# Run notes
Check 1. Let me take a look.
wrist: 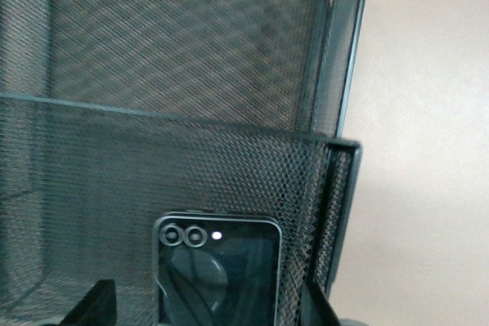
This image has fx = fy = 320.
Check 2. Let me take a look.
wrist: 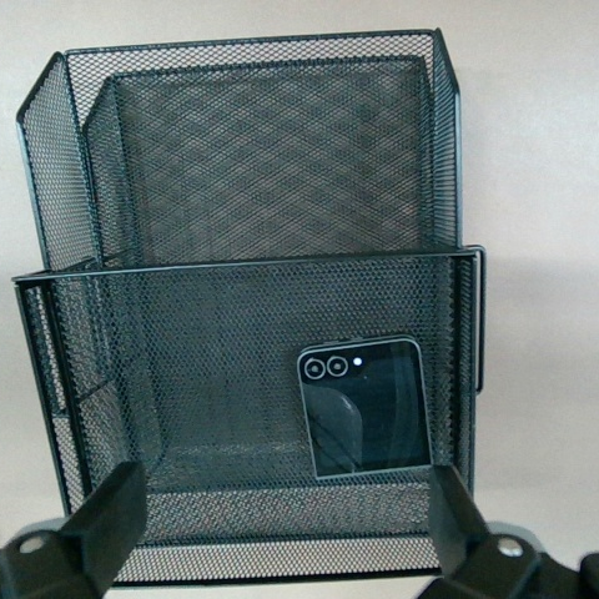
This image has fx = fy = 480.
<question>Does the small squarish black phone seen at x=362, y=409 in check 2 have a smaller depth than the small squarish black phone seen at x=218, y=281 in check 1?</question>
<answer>No.</answer>
